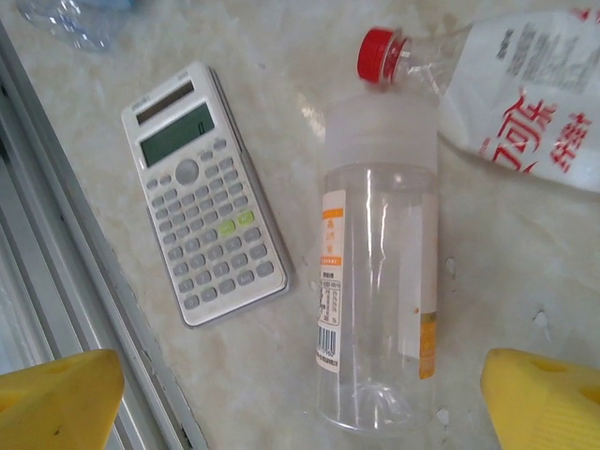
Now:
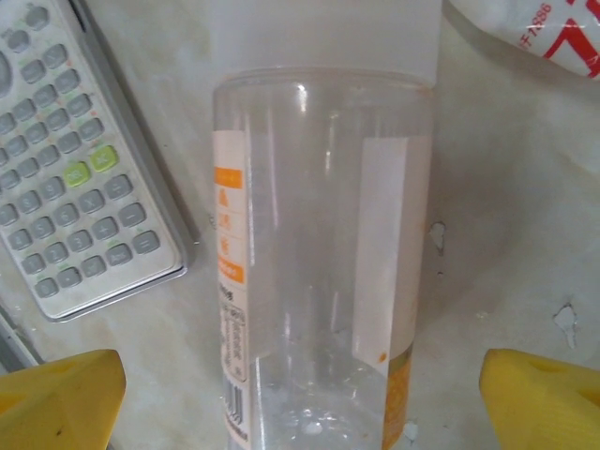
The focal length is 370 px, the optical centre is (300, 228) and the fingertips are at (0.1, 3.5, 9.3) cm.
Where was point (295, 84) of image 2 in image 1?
[368, 169]
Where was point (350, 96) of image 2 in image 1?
[394, 175]
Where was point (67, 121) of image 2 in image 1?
[227, 197]
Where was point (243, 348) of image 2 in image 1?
[338, 304]
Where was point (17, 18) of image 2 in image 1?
[208, 145]
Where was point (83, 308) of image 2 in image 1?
[213, 319]
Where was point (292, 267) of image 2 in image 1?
[366, 258]
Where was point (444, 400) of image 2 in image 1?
[467, 388]
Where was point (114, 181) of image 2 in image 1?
[250, 231]
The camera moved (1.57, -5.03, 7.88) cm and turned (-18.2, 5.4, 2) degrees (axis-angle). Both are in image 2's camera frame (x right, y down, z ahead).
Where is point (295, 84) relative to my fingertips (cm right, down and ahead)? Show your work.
In image 1: (368, 169)
Lens distortion: small
Corrected for the turn = (368, 169) rotated by (18.2, -5.4, -2) degrees = (333, 37)
Shift in y = 37 - 84 = -47 px
Pixels from centre = 37 - 228 = -191 px
Depth = (focal length * move down - pixels from centre * move ahead) / shift = (370 * (-5.03) - (-191) * 7.88) / (-47) = (-1861.1 - (-1505.08)) / (-47) = -356.02 / (-47) = 7.6 cm
Right of the camera = (x - centre x) * depth / focal length = (295 - 300) * 7.6 / 370 = -0.1 cm
Down from the camera = (y - centre y) * depth / focal length = (84 - 228) * 7.6 / 370 = -3.0 cm
Offset = (right, down, depth) - fingertips = (-0.1, -3.0, 7.6) - (0.1, 3.5, 9.3) = (-0.2, -6.5, -1.7) cm
If I closed now, would that point be between the fingertips? no
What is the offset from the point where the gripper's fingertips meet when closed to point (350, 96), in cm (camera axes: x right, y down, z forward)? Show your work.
In image 1: (394, 175)
Lens distortion: small
Corrected for the turn = (394, 175) rotated by (18.2, -5.4, -2) degrees = (361, 44)
Shift in y = 44 - 96 = -52 px
Pixels from centre = 44 - 228 = -184 px
Depth = (focal length * move down - pixels from centre * move ahead) / shift = (370 * (-5.03) - (-184) * 7.88) / (-52) = (-1861.1 - (-1449.92)) / (-52) = -411.18 / (-52) = 7.9 cm
Right of the camera = (x - centre x) * depth / focal length = (350 - 300) * 7.9 / 370 = 1.1 cm
Down from the camera = (y - centre y) * depth / focal length = (96 - 228) * 7.9 / 370 = -2.8 cm
Offset = (right, down, depth) - fingertips = (1.1, -2.8, 7.9) - (0.1, 3.5, 9.3) = (1.0, -6.3, -1.4) cm
If I closed now, would that point be between the fingertips? no
